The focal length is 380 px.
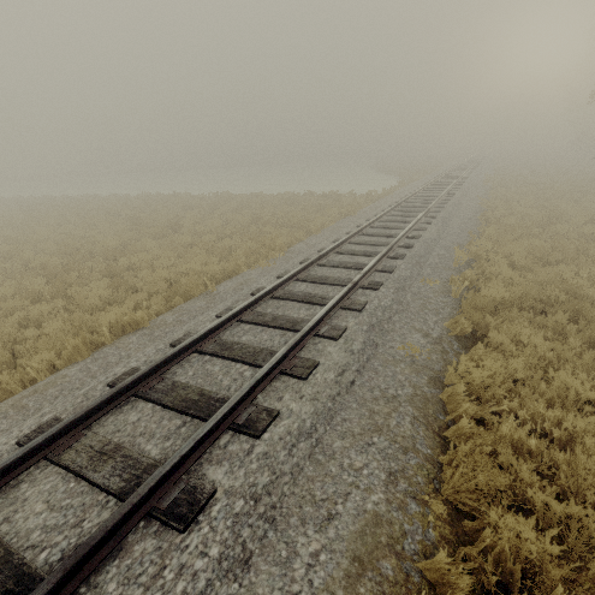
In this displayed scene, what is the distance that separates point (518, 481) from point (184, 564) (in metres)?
3.40

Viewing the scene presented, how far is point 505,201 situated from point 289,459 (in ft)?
64.3

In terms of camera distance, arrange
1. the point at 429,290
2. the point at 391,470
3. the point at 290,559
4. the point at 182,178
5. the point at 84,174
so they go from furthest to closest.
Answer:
the point at 84,174 → the point at 182,178 → the point at 429,290 → the point at 391,470 → the point at 290,559

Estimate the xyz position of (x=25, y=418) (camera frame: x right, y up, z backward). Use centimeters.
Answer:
(-359, -159, -505)

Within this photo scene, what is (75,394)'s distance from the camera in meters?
5.31

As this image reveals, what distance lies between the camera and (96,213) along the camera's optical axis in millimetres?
23526

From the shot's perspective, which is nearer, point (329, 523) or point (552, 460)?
point (329, 523)

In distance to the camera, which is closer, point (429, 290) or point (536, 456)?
point (536, 456)

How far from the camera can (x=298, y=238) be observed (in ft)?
46.0

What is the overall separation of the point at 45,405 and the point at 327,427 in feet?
12.8

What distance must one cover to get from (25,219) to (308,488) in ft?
77.7

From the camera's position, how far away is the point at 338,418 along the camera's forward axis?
4.85m

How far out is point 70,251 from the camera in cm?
1369

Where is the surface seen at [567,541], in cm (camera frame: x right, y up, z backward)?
(258, -232, -385)

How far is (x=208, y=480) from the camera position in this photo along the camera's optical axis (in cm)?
386

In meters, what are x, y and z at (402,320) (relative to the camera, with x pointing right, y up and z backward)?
(1.97, -0.41, -7.34)

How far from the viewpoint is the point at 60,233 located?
1752 centimetres

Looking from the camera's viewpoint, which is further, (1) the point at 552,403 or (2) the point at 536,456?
(1) the point at 552,403

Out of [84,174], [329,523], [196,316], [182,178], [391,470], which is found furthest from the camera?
[84,174]

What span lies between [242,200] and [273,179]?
28834 mm

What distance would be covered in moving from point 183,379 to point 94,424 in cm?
124

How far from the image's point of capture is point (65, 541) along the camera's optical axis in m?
3.31
